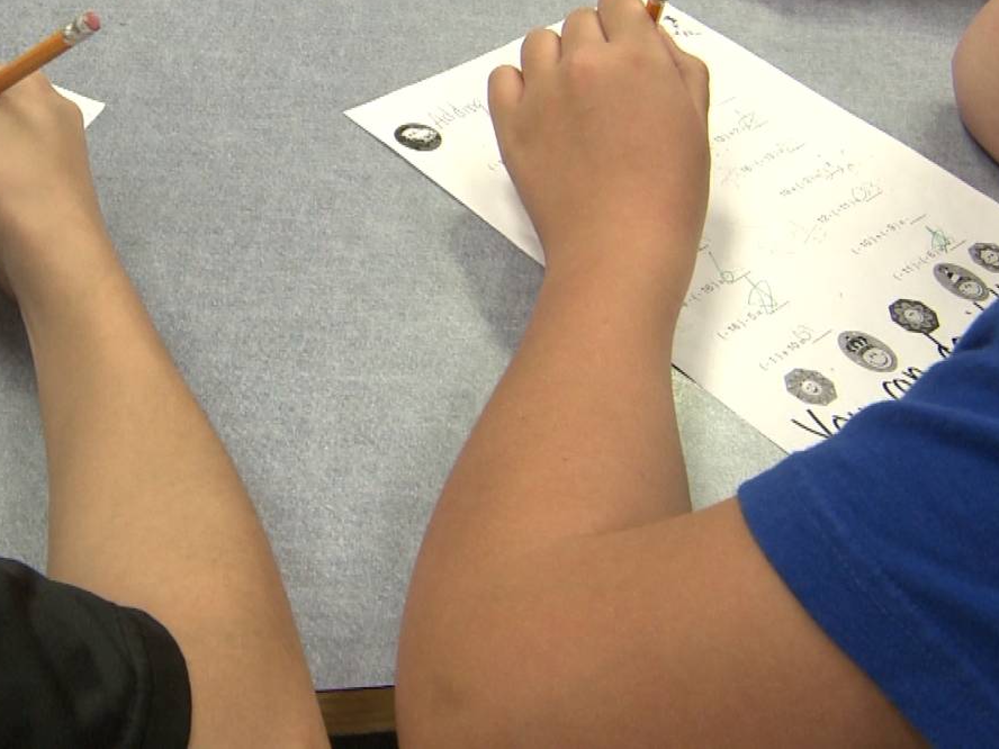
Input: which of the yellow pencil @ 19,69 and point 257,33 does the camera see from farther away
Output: point 257,33
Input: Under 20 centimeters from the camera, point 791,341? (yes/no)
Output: no
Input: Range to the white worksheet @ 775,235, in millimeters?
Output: 557 millimeters
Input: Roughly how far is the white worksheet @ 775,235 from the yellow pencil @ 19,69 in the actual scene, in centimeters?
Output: 29.6 centimeters
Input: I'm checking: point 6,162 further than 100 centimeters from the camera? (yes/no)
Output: no
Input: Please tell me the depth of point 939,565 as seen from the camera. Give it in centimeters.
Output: 37.0 centimeters
